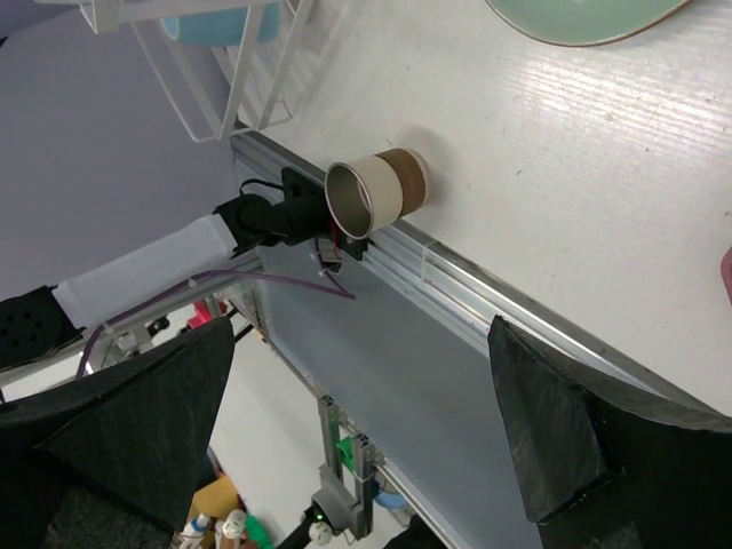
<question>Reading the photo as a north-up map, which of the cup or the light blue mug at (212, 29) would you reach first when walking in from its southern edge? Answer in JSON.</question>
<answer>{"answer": "the cup"}</answer>
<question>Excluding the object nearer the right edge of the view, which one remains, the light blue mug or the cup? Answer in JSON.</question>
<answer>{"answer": "the light blue mug"}</answer>
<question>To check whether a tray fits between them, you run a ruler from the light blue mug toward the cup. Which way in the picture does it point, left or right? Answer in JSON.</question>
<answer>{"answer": "right"}</answer>
